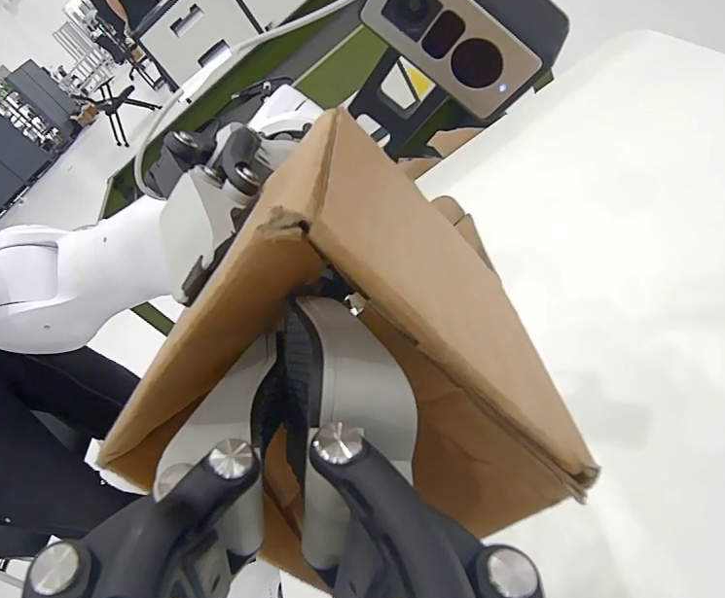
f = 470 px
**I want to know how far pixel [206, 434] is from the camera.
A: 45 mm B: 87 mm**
B

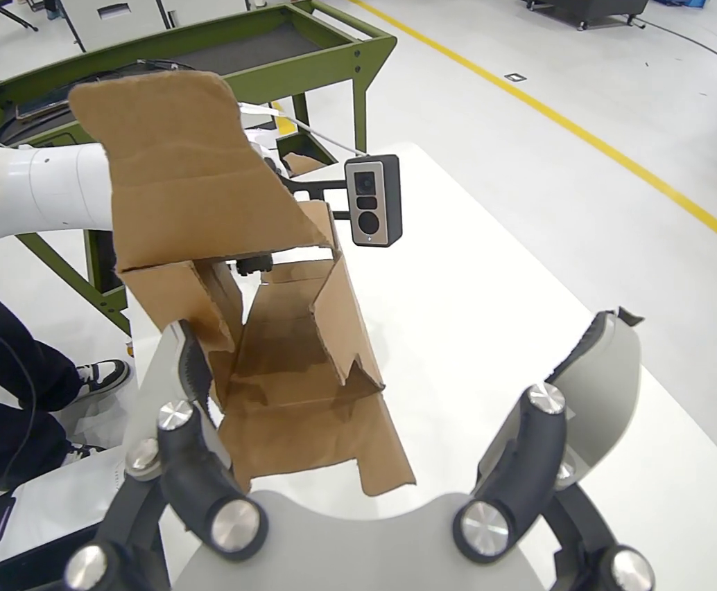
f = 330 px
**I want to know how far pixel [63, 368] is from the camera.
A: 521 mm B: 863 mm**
B

